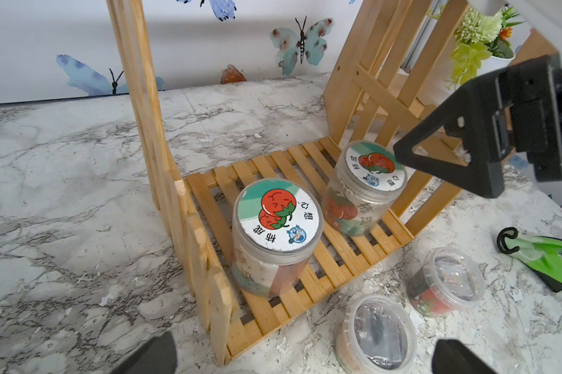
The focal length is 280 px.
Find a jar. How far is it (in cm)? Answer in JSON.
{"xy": [278, 227], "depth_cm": 24.2}
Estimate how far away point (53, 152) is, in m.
0.352
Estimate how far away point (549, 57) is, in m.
0.141
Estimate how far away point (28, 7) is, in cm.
34.7
